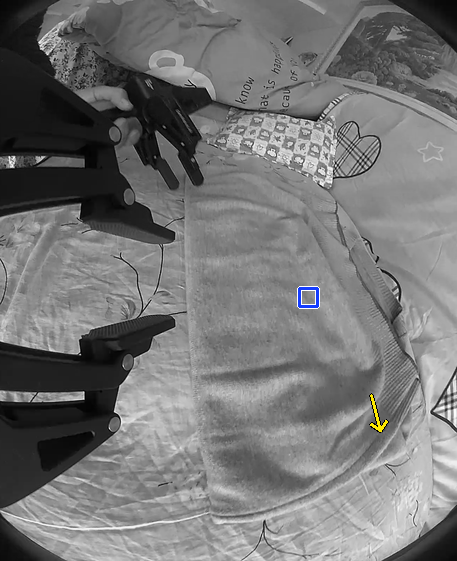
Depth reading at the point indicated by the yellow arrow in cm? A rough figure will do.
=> 15 cm.
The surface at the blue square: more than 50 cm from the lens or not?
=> No.
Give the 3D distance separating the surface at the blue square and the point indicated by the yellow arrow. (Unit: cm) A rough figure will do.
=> 20 cm.
